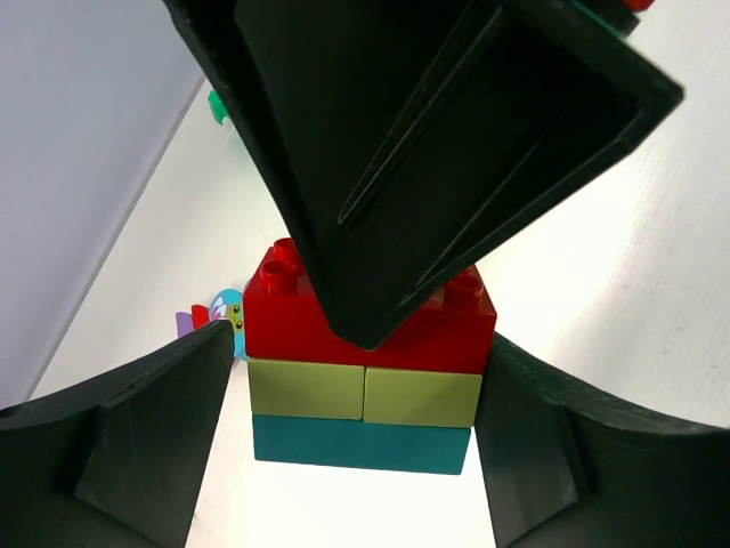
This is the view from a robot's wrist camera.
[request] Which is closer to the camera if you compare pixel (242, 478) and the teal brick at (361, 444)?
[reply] teal brick at (361, 444)
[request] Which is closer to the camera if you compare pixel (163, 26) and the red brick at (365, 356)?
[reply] red brick at (365, 356)
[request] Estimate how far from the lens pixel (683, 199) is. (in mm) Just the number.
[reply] 299
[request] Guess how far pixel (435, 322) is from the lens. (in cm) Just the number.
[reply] 11.0
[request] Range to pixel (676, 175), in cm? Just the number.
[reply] 30.5
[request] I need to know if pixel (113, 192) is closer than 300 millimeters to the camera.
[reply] No.
